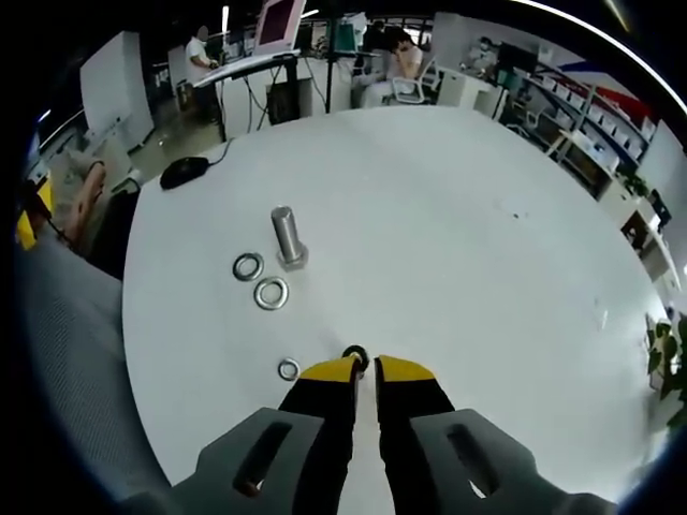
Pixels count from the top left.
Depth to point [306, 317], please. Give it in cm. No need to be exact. 20 cm.
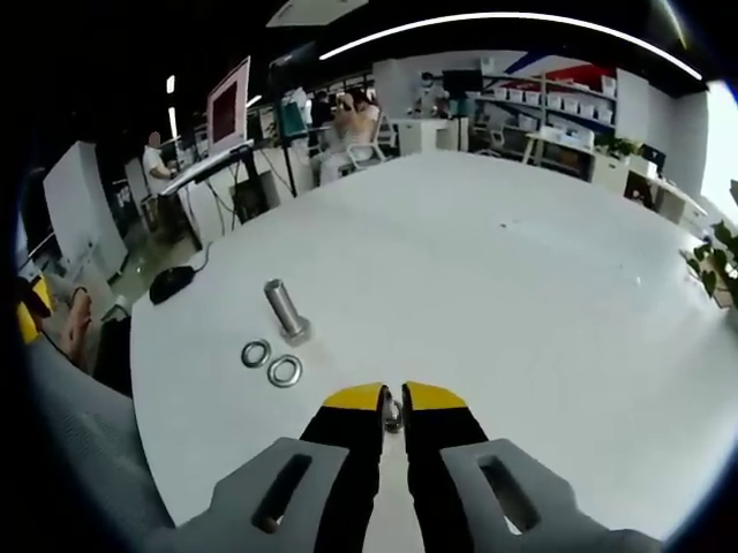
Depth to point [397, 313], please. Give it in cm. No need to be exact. 25 cm.
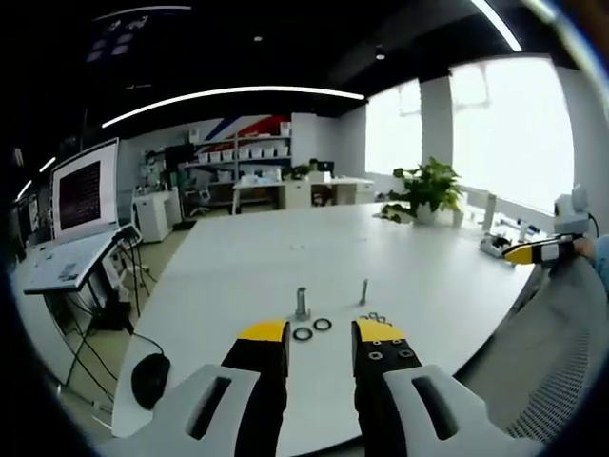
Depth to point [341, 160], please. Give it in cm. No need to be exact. 560 cm.
